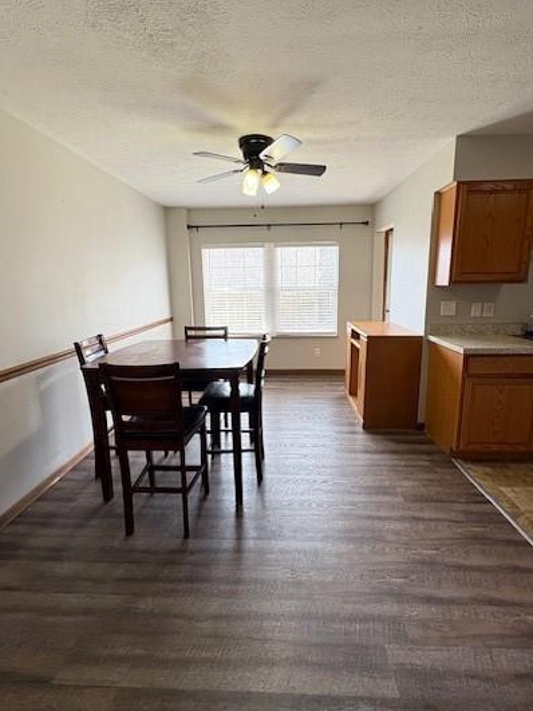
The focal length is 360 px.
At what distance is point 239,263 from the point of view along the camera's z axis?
17.2 ft

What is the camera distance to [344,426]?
3587 millimetres

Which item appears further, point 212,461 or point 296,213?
point 296,213

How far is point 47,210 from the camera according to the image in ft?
8.37

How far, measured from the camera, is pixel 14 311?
2.26 m

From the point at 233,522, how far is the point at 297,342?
3.52 m

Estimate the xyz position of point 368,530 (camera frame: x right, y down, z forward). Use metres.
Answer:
(0.59, 1.01, 2.09)

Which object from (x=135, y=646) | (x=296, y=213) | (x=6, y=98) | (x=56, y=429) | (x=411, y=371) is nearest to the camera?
(x=135, y=646)

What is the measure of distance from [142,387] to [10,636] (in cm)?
113

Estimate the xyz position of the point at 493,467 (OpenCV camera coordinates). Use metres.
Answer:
(1.71, 0.84, 2.72)

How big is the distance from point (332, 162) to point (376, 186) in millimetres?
1101

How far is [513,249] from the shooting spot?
2.74 m

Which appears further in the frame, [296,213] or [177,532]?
[296,213]

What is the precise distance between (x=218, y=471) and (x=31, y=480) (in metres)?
1.25

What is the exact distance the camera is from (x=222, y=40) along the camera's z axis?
1.52 meters

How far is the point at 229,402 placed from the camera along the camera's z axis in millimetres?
2593

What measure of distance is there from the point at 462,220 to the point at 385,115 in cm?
101

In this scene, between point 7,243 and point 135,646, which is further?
point 7,243

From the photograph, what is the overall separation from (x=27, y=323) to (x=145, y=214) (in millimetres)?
2465

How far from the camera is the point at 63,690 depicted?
1.32m

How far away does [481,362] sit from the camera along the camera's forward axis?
2611mm

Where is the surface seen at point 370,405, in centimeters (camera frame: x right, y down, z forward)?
(100, 47, 346)

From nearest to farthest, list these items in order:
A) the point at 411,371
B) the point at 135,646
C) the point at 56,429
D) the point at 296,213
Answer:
1. the point at 135,646
2. the point at 56,429
3. the point at 411,371
4. the point at 296,213
